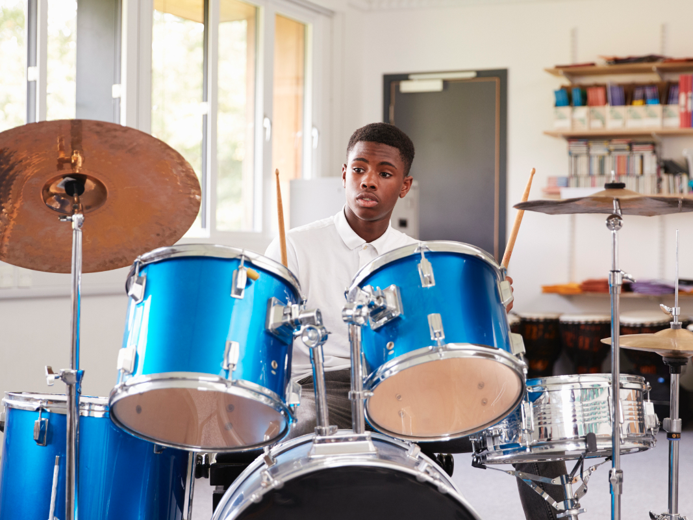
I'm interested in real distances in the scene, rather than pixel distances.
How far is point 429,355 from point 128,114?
8.27 ft

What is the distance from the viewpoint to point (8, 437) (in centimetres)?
170

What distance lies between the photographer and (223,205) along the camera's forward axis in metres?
4.19

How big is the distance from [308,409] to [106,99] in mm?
2169

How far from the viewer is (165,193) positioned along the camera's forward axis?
167 centimetres

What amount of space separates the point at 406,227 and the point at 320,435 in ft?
9.43

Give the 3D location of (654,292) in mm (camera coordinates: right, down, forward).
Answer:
(1747, 186, 4260)

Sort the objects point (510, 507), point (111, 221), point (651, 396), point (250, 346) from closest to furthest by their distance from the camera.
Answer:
point (250, 346)
point (111, 221)
point (510, 507)
point (651, 396)

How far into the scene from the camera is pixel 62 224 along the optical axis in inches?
67.9

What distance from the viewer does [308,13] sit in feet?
15.4

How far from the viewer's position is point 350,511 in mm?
1445

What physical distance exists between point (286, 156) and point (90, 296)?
172cm

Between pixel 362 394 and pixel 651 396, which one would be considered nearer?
pixel 362 394

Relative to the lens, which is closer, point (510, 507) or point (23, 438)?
point (23, 438)

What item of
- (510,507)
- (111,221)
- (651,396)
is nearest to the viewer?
(111,221)

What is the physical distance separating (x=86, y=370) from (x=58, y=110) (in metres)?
1.15

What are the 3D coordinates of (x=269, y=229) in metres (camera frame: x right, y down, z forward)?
(-0.46, -0.18, 4.44)

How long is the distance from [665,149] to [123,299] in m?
3.22

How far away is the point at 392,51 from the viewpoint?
499cm

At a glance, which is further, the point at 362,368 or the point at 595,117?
the point at 595,117

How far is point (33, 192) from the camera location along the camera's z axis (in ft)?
5.36

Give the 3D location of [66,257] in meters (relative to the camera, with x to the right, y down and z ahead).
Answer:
(-0.67, -0.01, 1.79)

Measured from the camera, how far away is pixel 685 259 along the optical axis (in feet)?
14.7
